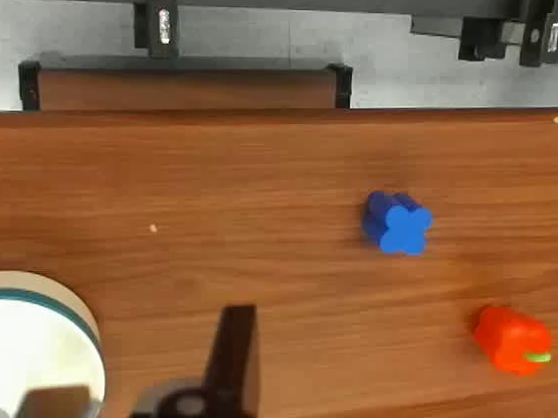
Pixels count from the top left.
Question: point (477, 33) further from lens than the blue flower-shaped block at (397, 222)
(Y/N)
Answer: Y

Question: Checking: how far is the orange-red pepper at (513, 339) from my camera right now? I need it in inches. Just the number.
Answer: 21.8

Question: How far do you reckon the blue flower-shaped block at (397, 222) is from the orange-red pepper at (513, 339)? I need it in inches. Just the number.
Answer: 5.5

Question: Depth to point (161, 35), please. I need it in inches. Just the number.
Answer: 19.9

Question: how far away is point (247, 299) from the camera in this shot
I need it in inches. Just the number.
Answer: 21.9

